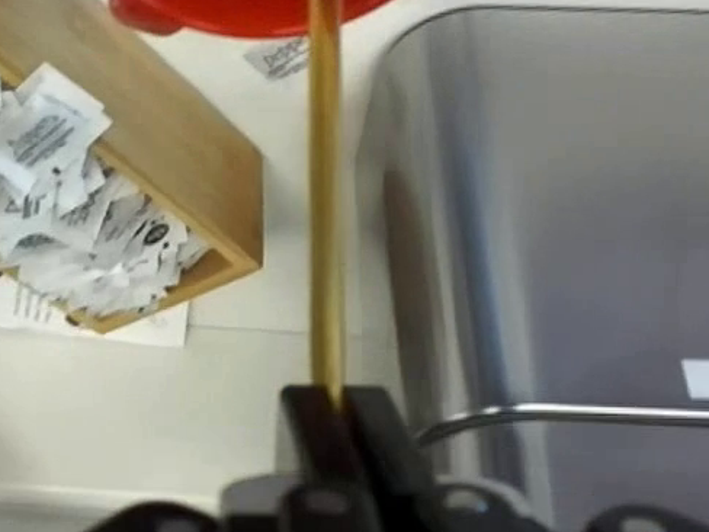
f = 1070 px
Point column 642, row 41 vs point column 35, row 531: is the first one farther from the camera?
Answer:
Nope
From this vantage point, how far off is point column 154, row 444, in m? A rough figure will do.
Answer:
Around 0.54 m
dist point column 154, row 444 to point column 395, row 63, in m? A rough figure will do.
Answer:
Around 0.24 m
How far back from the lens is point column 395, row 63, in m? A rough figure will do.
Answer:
Around 0.41 m
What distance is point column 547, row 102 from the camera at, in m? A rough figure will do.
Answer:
Around 0.38 m
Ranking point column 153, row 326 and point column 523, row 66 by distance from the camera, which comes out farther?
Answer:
Point column 153, row 326
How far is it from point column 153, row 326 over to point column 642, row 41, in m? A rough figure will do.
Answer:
Around 0.28 m
